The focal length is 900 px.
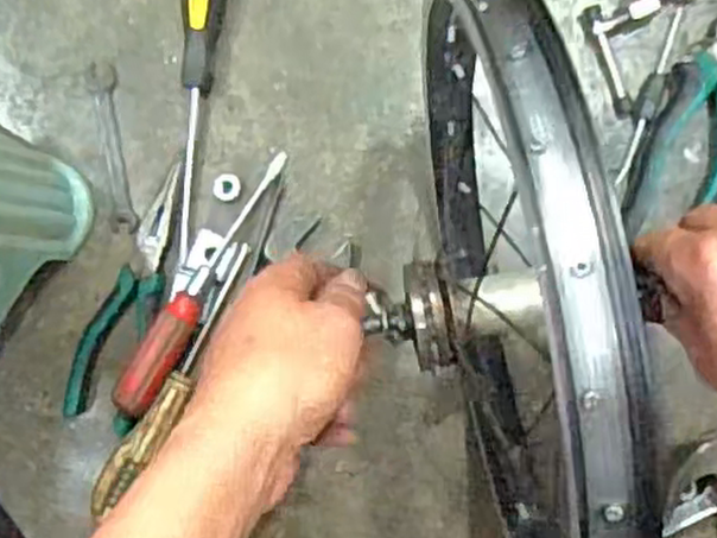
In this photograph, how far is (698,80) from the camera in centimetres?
58.9

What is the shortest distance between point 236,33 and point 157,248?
0.519 ft

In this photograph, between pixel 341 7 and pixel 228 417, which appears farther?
pixel 341 7

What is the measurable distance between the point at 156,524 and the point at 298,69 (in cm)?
38.3

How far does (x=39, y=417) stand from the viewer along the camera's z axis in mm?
604

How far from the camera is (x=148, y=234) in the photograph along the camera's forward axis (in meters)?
0.606

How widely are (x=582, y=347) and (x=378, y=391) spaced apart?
12.05 inches

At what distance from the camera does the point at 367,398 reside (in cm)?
59.6

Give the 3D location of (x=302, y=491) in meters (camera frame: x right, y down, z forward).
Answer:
(-0.038, 0.148, 0.598)

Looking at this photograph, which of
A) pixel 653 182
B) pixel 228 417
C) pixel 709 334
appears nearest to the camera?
pixel 228 417

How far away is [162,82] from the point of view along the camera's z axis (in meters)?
0.619

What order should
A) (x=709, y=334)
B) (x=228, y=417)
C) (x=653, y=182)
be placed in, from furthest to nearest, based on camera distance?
(x=653, y=182), (x=709, y=334), (x=228, y=417)

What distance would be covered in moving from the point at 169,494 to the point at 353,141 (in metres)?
0.343

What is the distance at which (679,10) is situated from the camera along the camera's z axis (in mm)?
608

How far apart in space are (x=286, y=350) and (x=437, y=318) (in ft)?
0.292

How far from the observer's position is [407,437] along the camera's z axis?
1.958ft

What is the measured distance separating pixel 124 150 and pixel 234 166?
7.9 centimetres

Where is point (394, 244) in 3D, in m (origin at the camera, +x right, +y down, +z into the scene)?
(0.023, -0.016, 0.601)

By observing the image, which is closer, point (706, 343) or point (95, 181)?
point (706, 343)

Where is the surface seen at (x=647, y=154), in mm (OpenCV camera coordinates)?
(183, -73, 596)

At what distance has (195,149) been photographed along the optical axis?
2.004ft

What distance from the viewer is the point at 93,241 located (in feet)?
2.013

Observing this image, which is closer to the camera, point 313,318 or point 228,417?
point 228,417
